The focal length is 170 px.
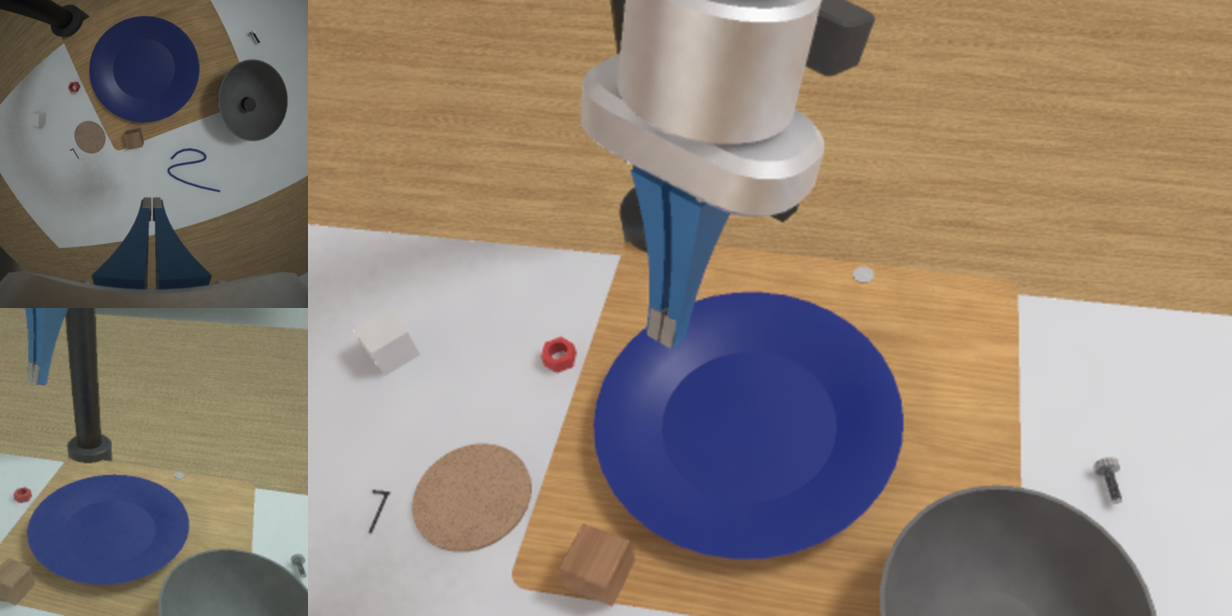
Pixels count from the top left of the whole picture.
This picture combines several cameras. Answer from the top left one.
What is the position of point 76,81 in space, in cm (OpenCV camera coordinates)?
(-18.9, -17.7, 36.8)

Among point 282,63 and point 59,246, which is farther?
point 59,246

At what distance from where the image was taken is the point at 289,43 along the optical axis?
291 mm

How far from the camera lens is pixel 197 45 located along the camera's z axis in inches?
12.94

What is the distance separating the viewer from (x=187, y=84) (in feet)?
1.159

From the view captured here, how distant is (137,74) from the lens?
0.361 metres

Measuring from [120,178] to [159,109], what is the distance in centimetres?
22.0

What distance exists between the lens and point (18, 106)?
0.408 meters

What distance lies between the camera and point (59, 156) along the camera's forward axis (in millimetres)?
464

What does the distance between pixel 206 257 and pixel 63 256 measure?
204.2 centimetres

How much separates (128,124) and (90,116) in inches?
3.98

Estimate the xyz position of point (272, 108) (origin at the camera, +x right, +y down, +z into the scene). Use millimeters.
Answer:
(286, -109, 339)

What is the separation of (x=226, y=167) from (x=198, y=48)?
31.0 cm

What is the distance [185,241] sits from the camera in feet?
5.458

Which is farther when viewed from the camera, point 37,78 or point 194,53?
point 37,78

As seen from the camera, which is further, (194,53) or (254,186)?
(254,186)

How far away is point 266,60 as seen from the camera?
0.321 meters
